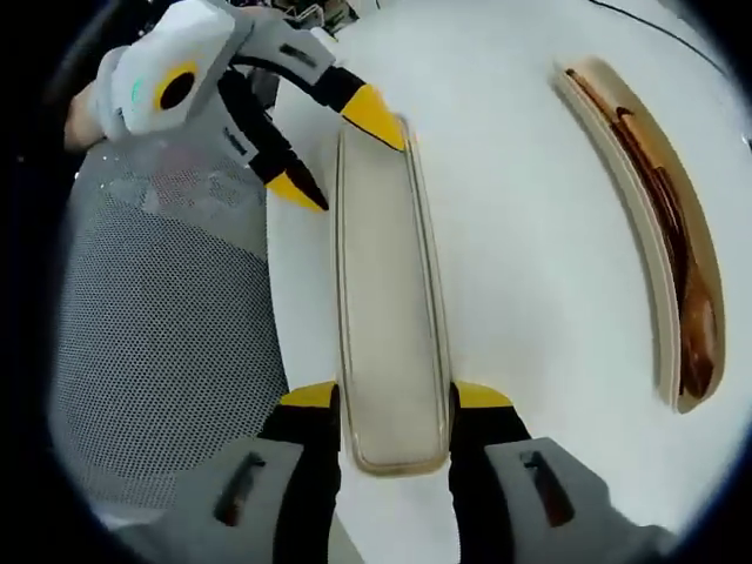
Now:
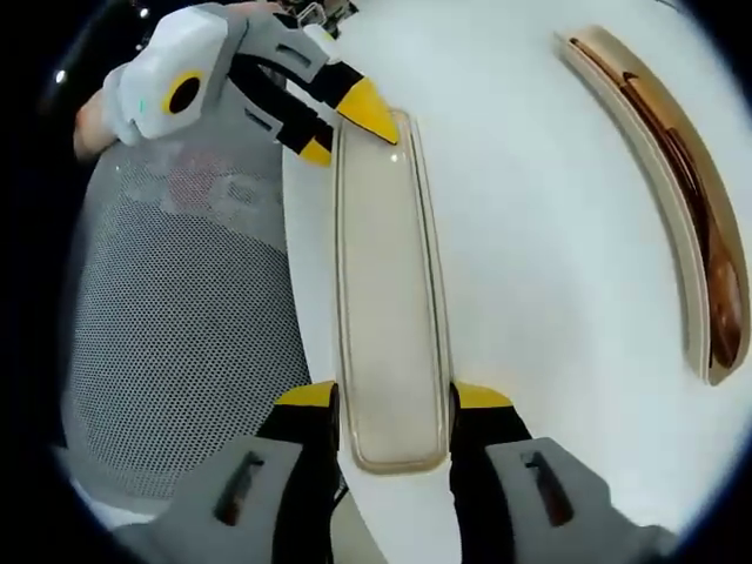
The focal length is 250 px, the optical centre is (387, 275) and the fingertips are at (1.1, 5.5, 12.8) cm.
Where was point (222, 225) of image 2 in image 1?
[205, 229]
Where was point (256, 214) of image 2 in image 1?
[238, 214]
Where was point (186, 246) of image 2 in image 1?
[169, 249]
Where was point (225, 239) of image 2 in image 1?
[207, 244]
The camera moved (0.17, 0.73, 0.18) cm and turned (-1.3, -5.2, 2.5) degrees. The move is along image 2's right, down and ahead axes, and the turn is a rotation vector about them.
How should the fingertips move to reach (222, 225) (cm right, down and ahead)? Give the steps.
In image 1: (205, 229)
Lens distortion: too large to triangulate
Estimated depth ~ 21.3 cm
Right of the camera ~ -17.1 cm
Down from the camera ~ -5.2 cm
From the fingertips = (right, down, depth) - fingertips = (-17.1, -5.2, 21.3) - (1.1, 5.5, 12.8) = (-18.2, -10.7, 8.5) cm
Is that point where the fingertips would close? no
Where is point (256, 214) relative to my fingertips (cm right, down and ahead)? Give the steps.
In image 1: (238, 214)
Lens distortion: too large to triangulate
Estimated depth ~ 23.8 cm
Right of the camera ~ -14.2 cm
Down from the camera ~ -6.6 cm
From the fingertips = (right, down, depth) - fingertips = (-14.2, -6.6, 23.8) - (1.1, 5.5, 12.8) = (-15.3, -12.1, 11.0) cm
Is that point where the fingertips would close? no
